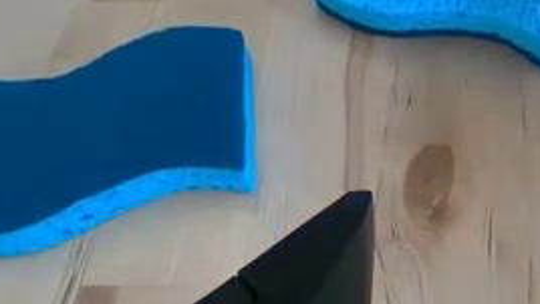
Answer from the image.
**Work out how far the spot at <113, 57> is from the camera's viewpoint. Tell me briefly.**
26.1 cm from the camera.

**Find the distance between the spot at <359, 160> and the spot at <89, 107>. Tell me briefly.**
The distance is about 9.7 cm.

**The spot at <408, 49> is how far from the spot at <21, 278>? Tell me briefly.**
15.5 cm

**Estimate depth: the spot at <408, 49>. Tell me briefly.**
Close to 25.4 cm.

